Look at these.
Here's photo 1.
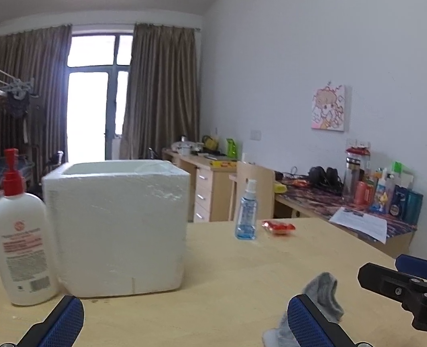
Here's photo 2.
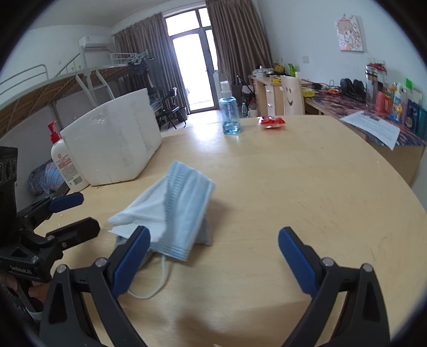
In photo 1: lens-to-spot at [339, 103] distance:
137.8 cm
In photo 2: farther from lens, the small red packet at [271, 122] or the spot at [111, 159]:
The small red packet at [271, 122]
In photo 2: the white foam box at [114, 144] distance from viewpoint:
25.0 cm
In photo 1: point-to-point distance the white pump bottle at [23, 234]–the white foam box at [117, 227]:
11.6 cm
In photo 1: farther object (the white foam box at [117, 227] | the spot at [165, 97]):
The spot at [165, 97]
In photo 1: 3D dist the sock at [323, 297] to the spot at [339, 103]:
141.7 cm
